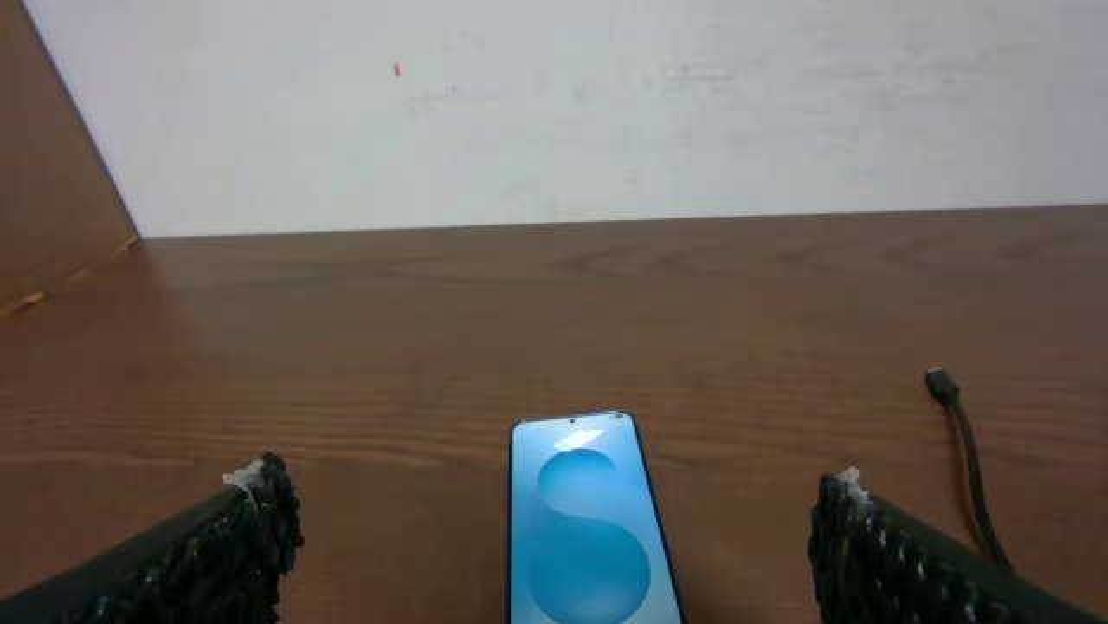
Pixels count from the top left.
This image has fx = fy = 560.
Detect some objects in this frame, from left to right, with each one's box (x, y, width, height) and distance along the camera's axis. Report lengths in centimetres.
- blue screen smartphone: [507, 411, 177, 213]; 26.2 cm
- black cable: [924, 367, 89, 203]; 34.2 cm

